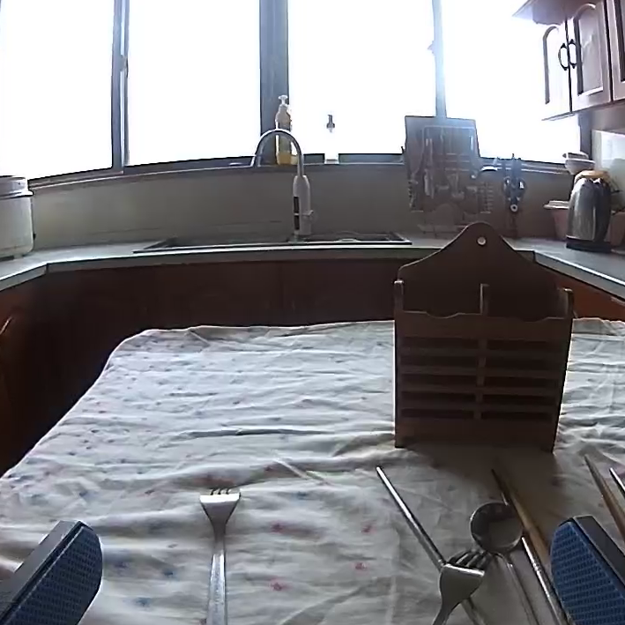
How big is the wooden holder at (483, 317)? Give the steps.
Physical size ≈ 19.1 cm
Edge pixels: (480, 443), (485, 225)
Apparent size = sqrt((485 - 480)^2 + (443 - 225)^2) = 218 px
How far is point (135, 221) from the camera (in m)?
1.990
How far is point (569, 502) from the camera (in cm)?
35.9
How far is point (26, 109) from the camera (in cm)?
198.3
